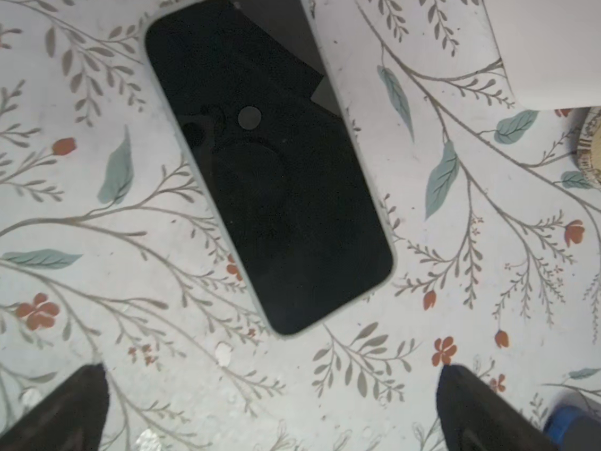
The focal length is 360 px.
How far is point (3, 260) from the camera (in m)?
0.15
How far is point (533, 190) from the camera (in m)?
0.20
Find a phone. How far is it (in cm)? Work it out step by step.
Location: (233, 52)
Endpoints: (205, 184), (344, 122)
Size in the image = sqrt((344 - 205)^2 + (184 - 122)^2) = 152 px
Actual size: about 6.8 cm
Depth = focal length * actual size / size in the image = 360 * 6.8 / 152 = 16.1 cm
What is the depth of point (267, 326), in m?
0.17
